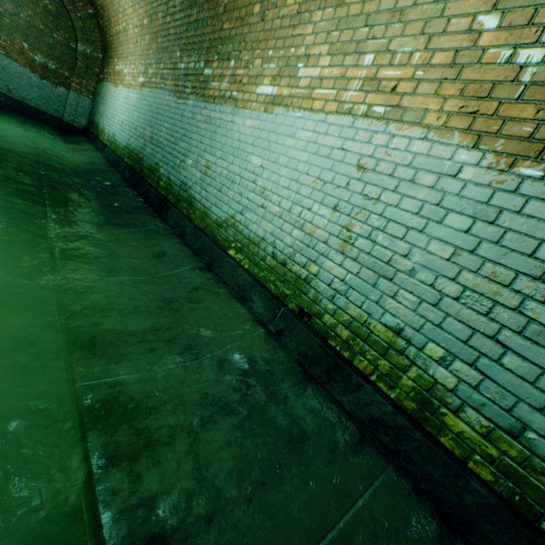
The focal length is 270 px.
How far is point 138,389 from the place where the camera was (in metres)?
1.65

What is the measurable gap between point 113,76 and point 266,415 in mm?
10582

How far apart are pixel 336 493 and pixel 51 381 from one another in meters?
1.73

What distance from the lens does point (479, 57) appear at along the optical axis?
1.65 m

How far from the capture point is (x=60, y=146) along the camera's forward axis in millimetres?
7309

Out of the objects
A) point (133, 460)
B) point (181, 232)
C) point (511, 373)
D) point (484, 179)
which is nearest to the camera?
point (133, 460)

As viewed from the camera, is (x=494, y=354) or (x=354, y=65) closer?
(x=494, y=354)

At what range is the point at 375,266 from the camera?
6.42 ft

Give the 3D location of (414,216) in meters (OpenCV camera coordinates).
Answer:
(0.95, -0.37, 1.82)

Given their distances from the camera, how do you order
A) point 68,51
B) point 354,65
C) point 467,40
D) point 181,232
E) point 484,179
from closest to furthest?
1. point 484,179
2. point 467,40
3. point 354,65
4. point 181,232
5. point 68,51

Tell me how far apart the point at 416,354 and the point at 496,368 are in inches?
15.2

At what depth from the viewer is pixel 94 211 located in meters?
4.00

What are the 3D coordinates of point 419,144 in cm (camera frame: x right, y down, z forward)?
(100, -87, 185)

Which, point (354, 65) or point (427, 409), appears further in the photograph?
point (354, 65)

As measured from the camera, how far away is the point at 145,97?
5.98 m

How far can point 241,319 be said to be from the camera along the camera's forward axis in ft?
7.98

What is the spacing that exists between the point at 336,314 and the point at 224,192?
2.15m

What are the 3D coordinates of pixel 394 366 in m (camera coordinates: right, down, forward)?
(0.80, 0.61, 1.78)

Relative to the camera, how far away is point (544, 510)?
126cm

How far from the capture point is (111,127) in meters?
7.73

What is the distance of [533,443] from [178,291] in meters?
2.67

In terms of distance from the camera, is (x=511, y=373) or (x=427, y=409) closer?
(x=511, y=373)

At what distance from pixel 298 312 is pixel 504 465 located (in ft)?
4.94
